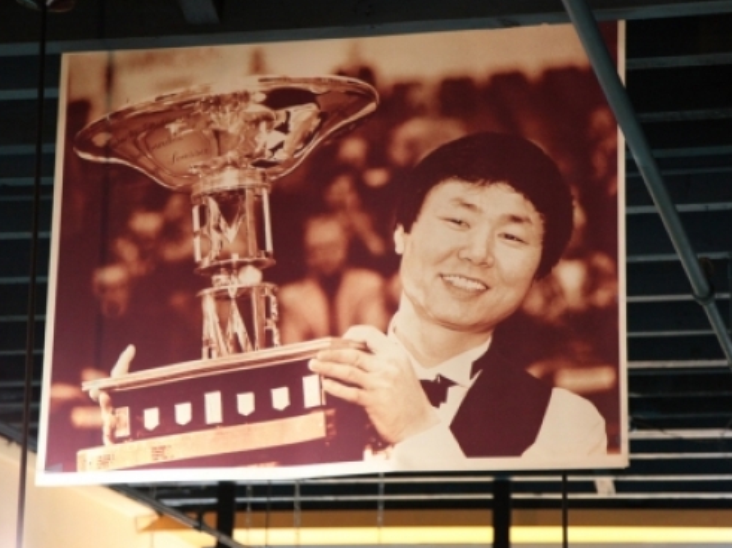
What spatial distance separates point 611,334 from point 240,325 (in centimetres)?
114

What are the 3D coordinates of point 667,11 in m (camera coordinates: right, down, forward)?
(0.91, -0.79, 4.50)

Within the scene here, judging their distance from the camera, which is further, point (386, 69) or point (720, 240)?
point (720, 240)

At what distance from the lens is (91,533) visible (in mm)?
13979

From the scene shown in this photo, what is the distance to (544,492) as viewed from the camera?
14.0 metres

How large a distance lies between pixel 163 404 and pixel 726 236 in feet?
11.4

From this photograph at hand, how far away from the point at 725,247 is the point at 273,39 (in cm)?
312

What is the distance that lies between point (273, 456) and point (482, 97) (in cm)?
128

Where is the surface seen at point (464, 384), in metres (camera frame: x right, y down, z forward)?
(0.29, 0.33, 4.45)

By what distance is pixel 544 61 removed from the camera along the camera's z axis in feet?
15.1

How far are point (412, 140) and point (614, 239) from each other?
2.32ft

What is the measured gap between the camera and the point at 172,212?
4.77m

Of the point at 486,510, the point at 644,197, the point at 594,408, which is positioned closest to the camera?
the point at 594,408

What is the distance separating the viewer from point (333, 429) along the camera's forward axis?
4.45 meters

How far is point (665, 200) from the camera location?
4286 millimetres

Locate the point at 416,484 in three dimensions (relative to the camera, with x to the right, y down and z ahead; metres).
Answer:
(0.47, 1.95, 13.77)

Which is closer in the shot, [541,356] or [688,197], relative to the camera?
[541,356]

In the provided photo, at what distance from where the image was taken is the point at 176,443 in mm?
4555

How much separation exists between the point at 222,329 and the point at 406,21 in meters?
1.13

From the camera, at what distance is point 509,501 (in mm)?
13135

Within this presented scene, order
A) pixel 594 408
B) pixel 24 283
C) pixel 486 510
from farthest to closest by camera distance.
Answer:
pixel 486 510, pixel 24 283, pixel 594 408

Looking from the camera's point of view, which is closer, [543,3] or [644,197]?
[543,3]

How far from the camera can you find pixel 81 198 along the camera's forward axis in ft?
15.9
